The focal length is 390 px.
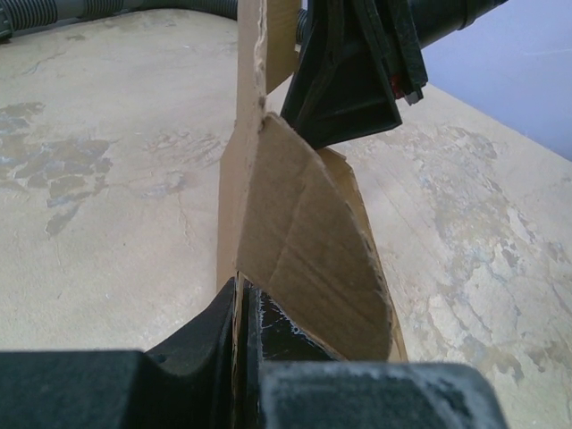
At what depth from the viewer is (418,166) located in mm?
448

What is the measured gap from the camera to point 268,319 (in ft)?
0.336

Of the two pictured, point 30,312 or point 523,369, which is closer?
point 30,312

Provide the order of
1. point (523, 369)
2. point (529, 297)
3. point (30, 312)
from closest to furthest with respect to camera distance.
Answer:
point (30, 312) → point (523, 369) → point (529, 297)

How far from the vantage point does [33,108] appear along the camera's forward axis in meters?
0.357

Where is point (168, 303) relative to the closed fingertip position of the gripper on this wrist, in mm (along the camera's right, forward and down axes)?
(-66, 109, 35)

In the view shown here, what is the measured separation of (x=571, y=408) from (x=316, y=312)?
0.945 ft

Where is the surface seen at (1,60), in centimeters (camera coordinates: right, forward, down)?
(-30.6, 39.6, -16.6)

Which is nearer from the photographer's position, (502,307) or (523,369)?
(523,369)

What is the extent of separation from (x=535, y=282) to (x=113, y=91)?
0.463 m

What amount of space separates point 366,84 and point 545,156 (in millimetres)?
432

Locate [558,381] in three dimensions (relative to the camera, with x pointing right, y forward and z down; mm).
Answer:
(204, 293, 125)

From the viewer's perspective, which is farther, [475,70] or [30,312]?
[475,70]

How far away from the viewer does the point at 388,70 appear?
24.2 centimetres

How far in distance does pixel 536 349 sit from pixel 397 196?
0.177 m

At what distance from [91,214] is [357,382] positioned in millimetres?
301

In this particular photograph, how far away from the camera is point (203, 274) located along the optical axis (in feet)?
0.914

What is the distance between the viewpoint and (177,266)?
0.278m

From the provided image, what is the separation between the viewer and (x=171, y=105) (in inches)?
16.24

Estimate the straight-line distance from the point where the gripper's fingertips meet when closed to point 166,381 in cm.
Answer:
10.7

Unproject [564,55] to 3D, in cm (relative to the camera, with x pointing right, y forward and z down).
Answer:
(38.6, 54.7, -22.0)

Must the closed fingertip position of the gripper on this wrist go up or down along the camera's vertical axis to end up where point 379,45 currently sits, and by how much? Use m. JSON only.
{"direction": "up", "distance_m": 0.121}

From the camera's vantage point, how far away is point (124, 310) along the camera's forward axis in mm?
245

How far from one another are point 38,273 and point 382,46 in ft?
0.852

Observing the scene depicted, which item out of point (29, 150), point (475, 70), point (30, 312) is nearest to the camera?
point (30, 312)

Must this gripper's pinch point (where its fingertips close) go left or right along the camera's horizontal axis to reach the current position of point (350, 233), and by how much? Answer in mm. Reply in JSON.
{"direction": "right", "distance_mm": 30}

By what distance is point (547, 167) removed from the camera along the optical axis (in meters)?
0.524
